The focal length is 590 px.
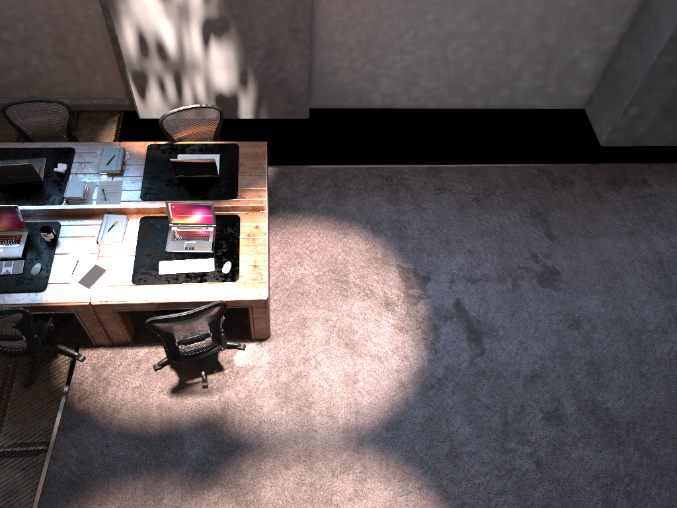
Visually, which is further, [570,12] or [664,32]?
[570,12]

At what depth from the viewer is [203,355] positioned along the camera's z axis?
4.70 meters

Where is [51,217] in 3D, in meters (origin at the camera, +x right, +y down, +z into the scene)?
(-2.43, -0.31, 4.97)

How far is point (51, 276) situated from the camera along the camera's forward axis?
4.65 m

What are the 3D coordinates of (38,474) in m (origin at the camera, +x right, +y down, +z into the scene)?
(-2.31, 1.70, 4.51)

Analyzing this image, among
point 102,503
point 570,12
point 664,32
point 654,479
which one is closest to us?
point 102,503

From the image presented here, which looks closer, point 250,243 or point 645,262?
point 250,243

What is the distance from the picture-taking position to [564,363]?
534cm

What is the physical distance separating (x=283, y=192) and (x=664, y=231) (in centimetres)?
412

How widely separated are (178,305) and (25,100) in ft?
7.99

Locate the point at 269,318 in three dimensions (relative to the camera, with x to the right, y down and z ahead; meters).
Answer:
(-0.59, 0.55, 4.99)

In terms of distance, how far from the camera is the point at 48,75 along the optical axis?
6373mm

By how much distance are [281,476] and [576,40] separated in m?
5.48

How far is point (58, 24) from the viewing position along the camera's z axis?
5882 millimetres

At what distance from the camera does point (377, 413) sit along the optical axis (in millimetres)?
4962

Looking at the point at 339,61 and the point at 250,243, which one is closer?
the point at 250,243

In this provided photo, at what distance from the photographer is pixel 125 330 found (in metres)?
4.97

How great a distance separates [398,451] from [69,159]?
3.88 m

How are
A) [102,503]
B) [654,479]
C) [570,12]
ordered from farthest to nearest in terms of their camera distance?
[570,12]
[654,479]
[102,503]

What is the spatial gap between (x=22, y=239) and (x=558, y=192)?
535 centimetres

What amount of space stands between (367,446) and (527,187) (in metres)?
3.44

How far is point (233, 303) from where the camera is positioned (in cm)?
471

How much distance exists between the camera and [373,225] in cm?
608
